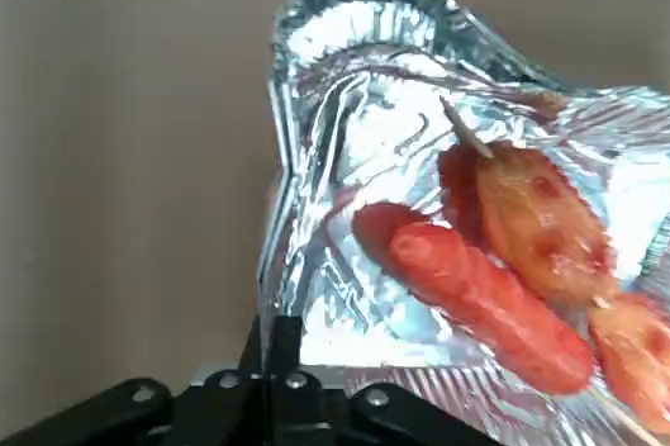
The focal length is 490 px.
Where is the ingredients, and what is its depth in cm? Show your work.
Position in the image: (489, 266)
Edges: (398, 228), (586, 384)
Span in the image = √((586 − 398)² + (384 − 228)²) = 244 px
Real span ≈ 7.9 cm
Distance = focal length × real span ÷ span in the image = 490 × 7.9 ÷ 244 = 15.9 cm
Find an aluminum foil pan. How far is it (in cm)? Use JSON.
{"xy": [367, 38], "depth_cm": 16.6}
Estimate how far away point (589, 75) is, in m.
0.199
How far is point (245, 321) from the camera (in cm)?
21.2
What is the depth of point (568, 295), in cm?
16.0
